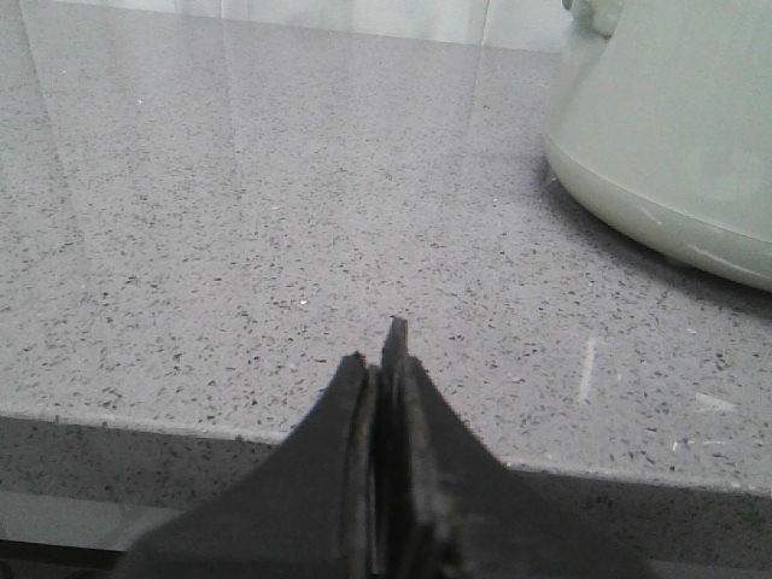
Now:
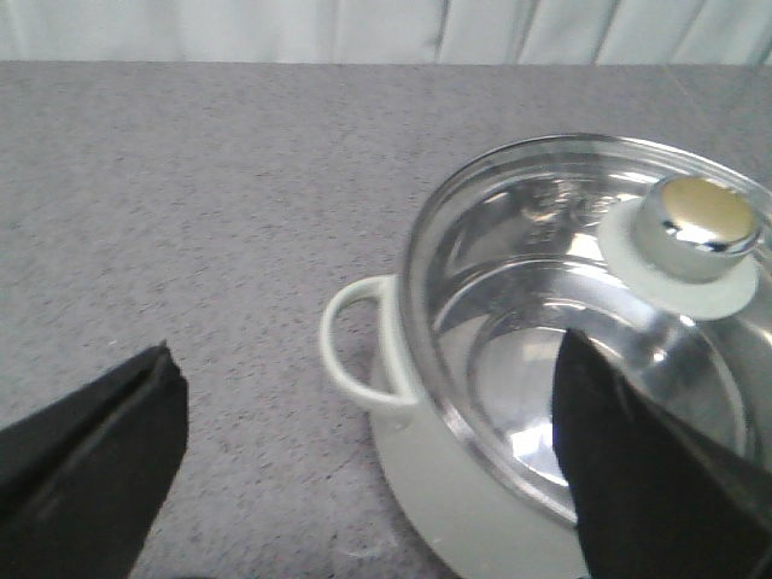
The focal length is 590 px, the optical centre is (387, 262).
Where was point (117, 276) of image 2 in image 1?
[284, 99]
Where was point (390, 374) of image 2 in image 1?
out of view
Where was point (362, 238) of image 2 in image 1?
[510, 113]
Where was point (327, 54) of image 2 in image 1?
[475, 38]
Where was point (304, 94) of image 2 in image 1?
[453, 55]
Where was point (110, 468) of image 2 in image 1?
on the gripper
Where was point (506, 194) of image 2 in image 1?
out of view
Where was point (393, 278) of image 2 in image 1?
out of view
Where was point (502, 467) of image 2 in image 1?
out of view
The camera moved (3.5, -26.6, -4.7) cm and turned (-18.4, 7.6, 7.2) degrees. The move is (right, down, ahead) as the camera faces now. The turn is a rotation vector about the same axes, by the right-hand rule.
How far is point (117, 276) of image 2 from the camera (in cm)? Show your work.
Same point in image 1: (284, 99)
Lens distortion: small
With the camera's turn undone = (284, 99) rotated by (18.4, -7.6, -7.2) degrees = (139, -121)
Disparity in y = -121 − 276 = -397 px
Pixels from centre = -121 − 262 = -383 px
Depth = (focal length × move down − pixels from centre × move ahead) ÷ disparity = (590 × (-26.6) − (-383) × (-4.7)) ÷ (-397) = (-15694 − 1800.1) ÷ (-397) = -17494.1 ÷ (-397) = 44.1 cm
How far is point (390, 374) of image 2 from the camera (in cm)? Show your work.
Same point in image 1: out of view, so can't triangulate
Depth ≈ 27.1 cm
